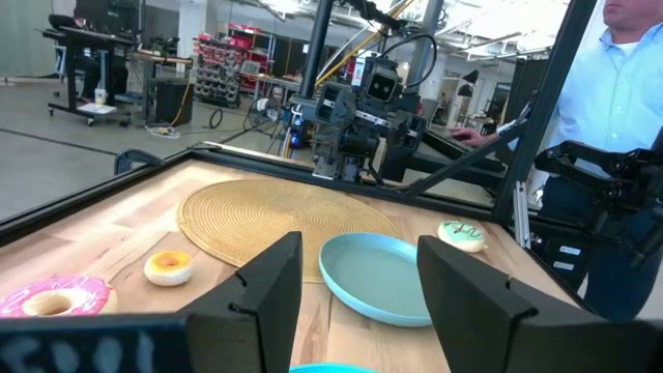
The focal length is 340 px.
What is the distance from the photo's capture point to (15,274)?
0.322 m

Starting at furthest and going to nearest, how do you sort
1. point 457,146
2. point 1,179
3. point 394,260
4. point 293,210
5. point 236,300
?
point 1,179
point 457,146
point 293,210
point 394,260
point 236,300

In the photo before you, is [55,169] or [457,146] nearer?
[457,146]

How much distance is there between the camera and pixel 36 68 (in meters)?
3.921

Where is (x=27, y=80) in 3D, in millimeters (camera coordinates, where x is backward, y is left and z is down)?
(-3848, 3558, -1260)

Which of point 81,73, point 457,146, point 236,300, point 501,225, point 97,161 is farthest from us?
point 81,73

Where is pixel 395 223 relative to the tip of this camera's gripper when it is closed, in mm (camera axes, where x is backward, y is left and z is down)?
(-521, -104, 45)

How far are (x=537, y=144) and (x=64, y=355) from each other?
2.605 feet

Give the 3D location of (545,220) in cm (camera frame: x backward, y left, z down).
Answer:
(-77.0, -48.9, 7.2)

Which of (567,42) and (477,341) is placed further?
(567,42)

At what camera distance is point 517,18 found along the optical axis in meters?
3.698

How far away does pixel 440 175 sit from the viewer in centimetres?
73.9

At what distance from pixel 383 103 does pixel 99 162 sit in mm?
2492

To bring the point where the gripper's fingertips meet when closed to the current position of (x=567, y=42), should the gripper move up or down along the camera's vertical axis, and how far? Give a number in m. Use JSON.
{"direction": "up", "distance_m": 0.287}

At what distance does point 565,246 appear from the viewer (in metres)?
0.779

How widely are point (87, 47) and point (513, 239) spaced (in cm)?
402.9

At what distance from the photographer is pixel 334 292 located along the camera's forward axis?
0.398 m

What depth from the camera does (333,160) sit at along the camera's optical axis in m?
0.750

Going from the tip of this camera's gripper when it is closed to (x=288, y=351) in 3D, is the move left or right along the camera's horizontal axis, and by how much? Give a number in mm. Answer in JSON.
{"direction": "left", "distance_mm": 22}

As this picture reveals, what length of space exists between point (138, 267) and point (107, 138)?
303.2 cm

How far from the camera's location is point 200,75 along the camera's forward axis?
14.161 feet

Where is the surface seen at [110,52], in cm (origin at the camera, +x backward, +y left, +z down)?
(-327.6, 221.3, -135.1)

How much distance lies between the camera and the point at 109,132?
9.759ft

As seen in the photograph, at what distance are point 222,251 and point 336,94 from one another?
31.3cm

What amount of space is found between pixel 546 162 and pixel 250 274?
0.789 metres

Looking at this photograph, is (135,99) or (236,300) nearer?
(236,300)

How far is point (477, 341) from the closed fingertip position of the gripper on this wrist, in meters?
0.045
